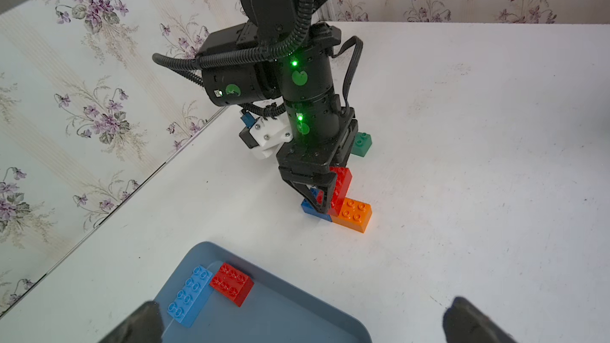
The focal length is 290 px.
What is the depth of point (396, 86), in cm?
56.0
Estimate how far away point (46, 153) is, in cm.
52.1
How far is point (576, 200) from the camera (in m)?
0.327
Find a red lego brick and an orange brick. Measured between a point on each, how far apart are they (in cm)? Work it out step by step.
Red lego brick: pixel (232, 283), depth ≈ 37.2 cm
Orange brick: pixel (355, 213), depth ≈ 38.2 cm
Offset across the image ≈ 18.0 cm
Depth offset = 38.2 - 37.2 = 1.0 cm
Straight-line distance = √(offset across the image² + depth offset²) = √(18.0² + 1.0²) = 18.0 cm
